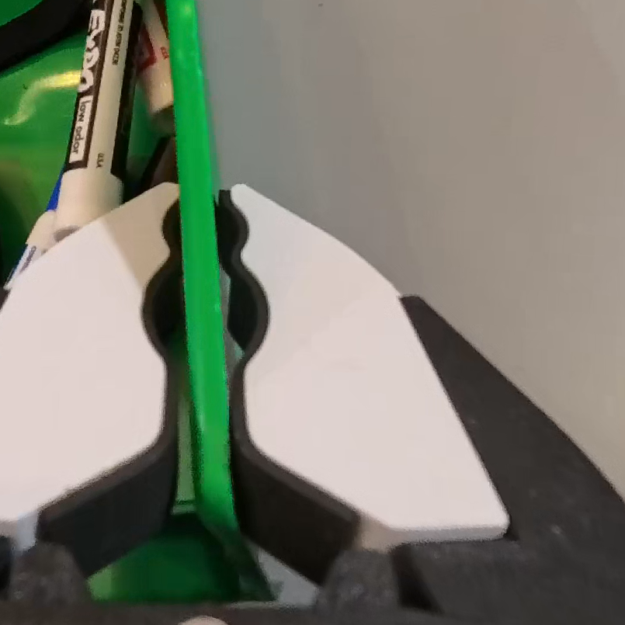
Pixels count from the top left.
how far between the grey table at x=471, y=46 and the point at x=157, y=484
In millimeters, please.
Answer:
188
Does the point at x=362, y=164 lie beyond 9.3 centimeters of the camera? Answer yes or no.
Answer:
yes
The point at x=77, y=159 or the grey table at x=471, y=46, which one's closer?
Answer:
point at x=77, y=159
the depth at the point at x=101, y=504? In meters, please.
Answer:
0.068
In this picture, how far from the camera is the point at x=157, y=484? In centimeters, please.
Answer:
7.4
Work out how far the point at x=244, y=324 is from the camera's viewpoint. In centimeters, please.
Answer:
10.7
